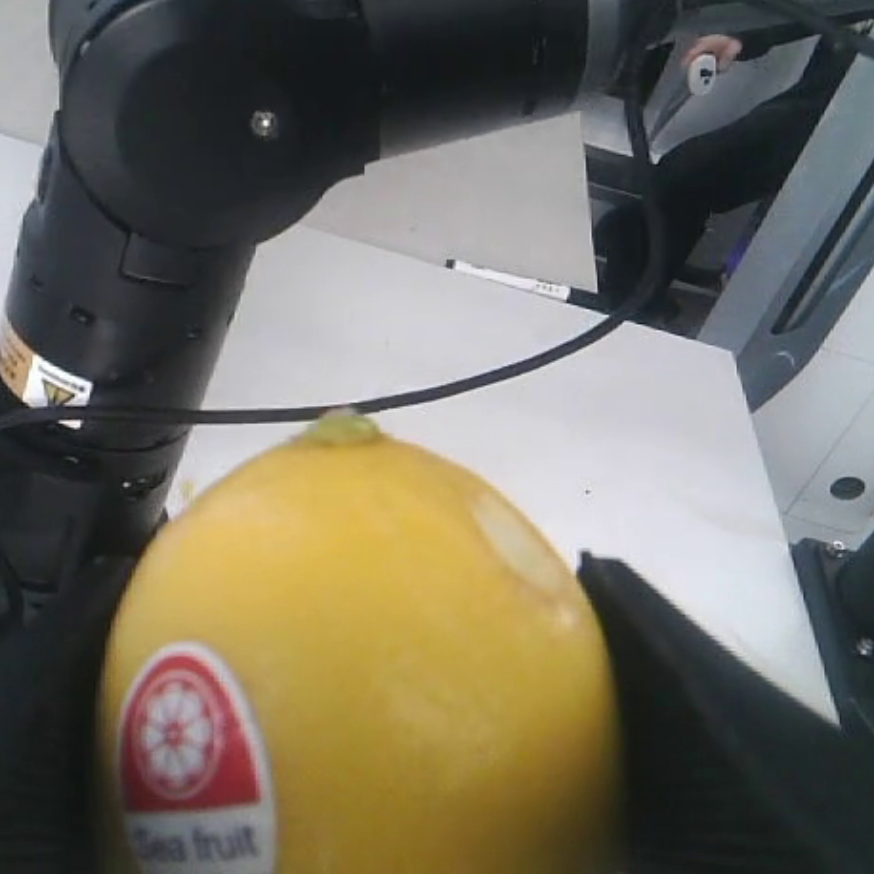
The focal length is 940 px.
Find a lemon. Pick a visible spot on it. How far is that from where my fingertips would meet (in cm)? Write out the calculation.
Where the fingertips would meet: at (359, 623), depth ≈ 12.0 cm
Lemon: at (367, 665), depth ≈ 8.0 cm
Forward = object depth - fingertip depth = 8.0 - 12.0 = -4.0 cm
Right of the fingertips ≈ 0.0 cm
Down from the fingertips ≈ -0.7 cm
Straight-line distance = √(forward² + right² + down²) = √((-4.0)² + 0.0² + (-0.7)²) = 4.1 cm
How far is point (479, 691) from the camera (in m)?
0.08
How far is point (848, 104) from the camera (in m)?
1.23
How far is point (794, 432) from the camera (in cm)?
125.9
